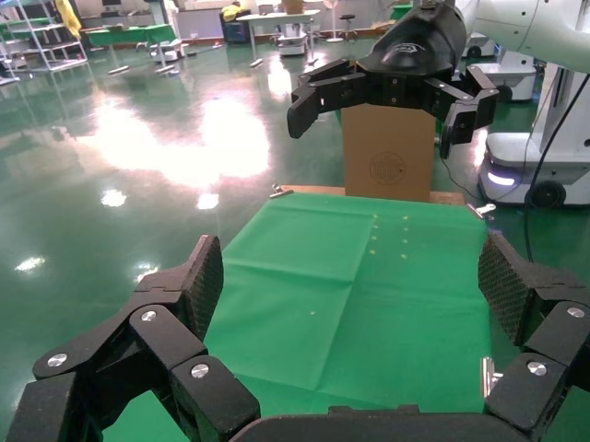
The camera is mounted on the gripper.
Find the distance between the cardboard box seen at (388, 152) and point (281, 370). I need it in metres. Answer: 1.41 m or so.
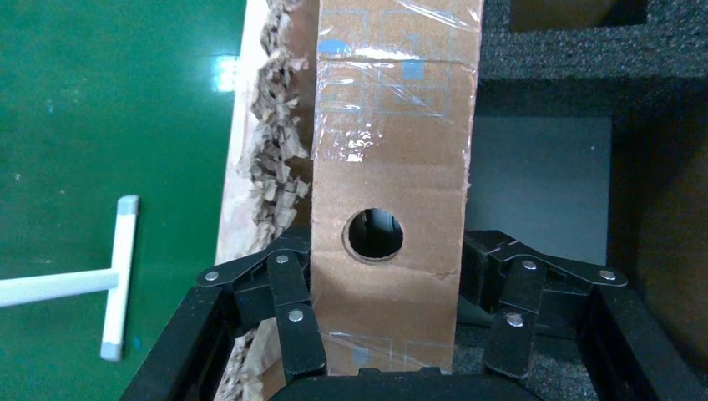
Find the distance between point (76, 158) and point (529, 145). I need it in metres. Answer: 0.51 m or so.
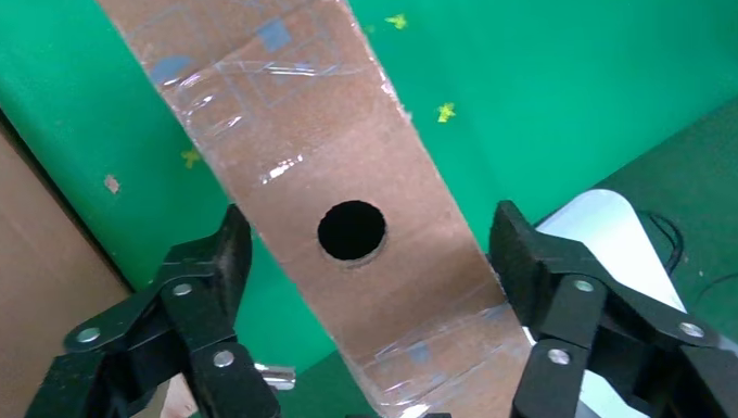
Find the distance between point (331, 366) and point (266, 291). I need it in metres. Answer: 0.10 m or so.
